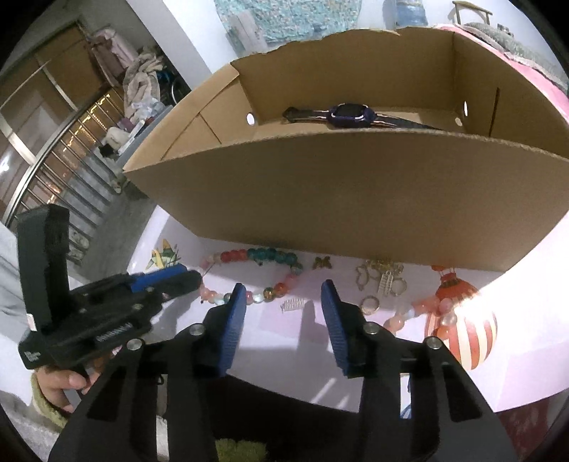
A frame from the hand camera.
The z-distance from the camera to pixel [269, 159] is 8.6 centimetres.
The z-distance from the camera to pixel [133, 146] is 107.1 centimetres.
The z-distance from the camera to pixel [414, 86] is 19.7 centimetres.
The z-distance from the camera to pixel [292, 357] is 13.6 centimetres.
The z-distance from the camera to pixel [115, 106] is 156.2 centimetres.
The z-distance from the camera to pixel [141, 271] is 24.3 centimetres.
